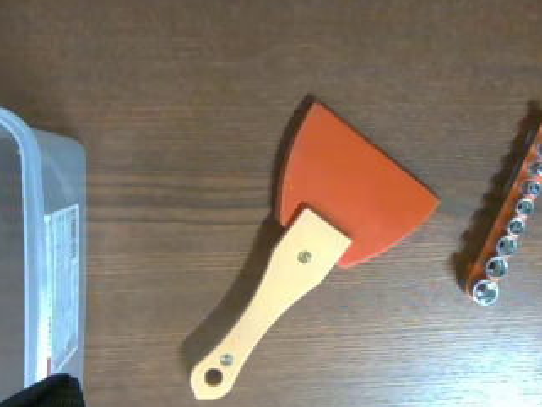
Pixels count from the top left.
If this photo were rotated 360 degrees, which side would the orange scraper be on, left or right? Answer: Right.
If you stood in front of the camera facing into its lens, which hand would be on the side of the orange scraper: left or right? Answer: Left.
